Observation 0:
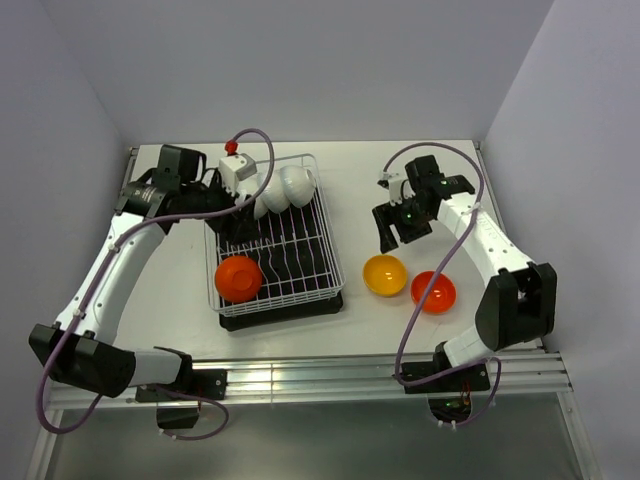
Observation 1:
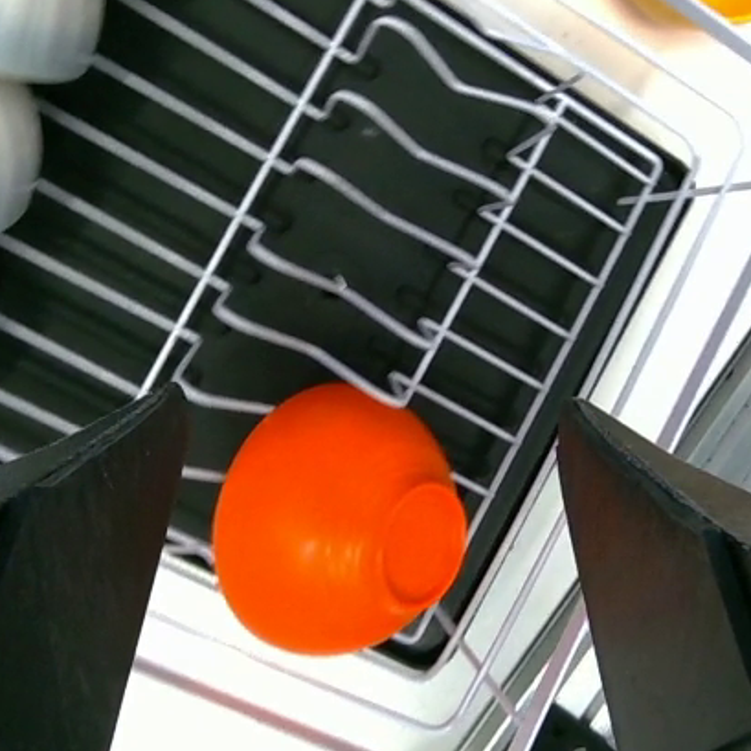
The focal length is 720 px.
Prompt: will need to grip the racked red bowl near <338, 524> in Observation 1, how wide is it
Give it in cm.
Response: 10 cm.

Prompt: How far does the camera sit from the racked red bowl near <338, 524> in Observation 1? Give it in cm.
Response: 25 cm.

